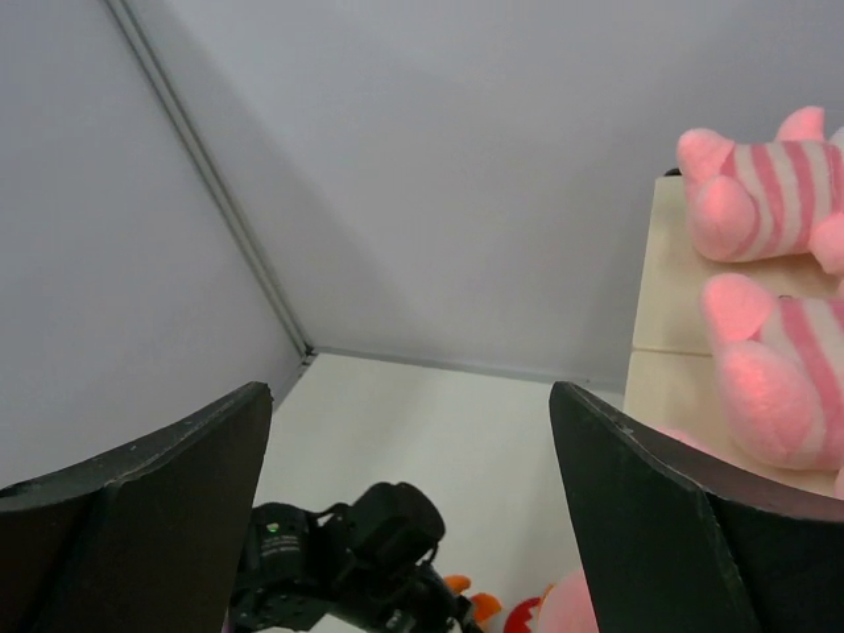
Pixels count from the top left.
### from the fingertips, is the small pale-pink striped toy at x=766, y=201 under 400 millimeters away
Yes

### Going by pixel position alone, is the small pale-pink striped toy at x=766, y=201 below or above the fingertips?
Above

